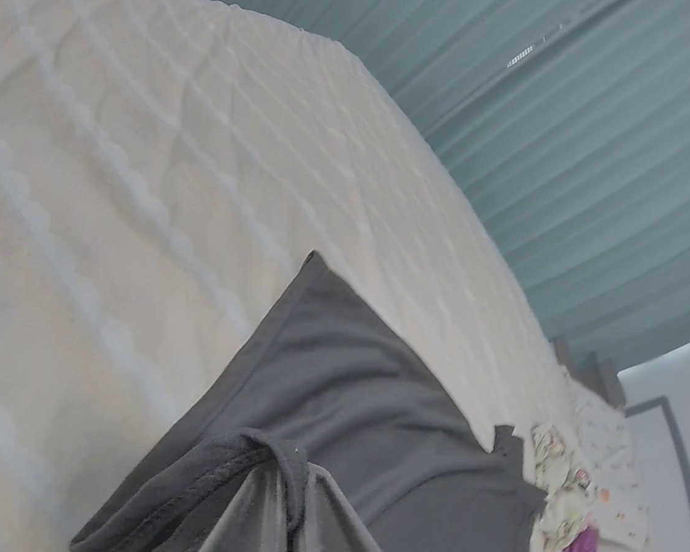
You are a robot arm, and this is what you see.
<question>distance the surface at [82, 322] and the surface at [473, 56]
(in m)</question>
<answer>About 1.633 m apart.</answer>
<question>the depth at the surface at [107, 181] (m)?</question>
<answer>Somewhere near 0.179 m.</answer>
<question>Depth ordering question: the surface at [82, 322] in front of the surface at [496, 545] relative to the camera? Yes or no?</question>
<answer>yes</answer>
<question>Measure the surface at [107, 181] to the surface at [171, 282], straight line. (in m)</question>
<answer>They're about 0.088 m apart.</answer>
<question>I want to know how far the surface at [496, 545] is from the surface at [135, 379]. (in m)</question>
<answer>About 0.471 m apart.</answer>
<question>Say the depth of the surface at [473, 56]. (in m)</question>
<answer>1.231 m or so.</answer>
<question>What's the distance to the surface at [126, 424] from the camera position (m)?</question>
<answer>Looks like 0.128 m.</answer>
